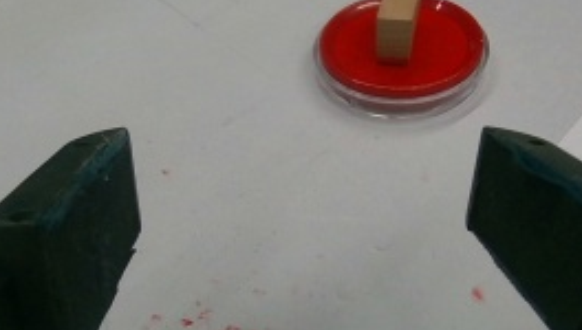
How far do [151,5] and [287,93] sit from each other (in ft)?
0.43

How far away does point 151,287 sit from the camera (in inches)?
7.02

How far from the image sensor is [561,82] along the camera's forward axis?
22.1 cm

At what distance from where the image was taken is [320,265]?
176 mm

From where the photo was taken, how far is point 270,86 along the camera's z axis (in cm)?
24.3

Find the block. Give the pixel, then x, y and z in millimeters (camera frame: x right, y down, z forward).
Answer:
(402, 16), at (46, -62, 205)

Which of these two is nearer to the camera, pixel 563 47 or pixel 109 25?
pixel 563 47

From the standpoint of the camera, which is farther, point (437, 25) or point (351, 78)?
point (437, 25)

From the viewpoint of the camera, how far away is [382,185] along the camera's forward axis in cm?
19.6

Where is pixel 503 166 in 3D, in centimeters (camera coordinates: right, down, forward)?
(4.3, 0.0, 9.8)

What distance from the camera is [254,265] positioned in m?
0.18

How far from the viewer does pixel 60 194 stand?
2.99 inches

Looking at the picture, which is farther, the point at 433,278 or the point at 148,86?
the point at 148,86

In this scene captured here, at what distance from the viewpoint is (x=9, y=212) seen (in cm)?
7.1

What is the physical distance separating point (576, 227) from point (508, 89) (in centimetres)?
15.8

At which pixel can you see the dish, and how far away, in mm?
[446,58], 221 mm

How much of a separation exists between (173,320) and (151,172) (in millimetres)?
73

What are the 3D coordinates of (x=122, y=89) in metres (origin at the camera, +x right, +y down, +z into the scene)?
(-0.091, -0.041, 0.257)

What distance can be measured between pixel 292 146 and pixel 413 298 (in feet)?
0.28
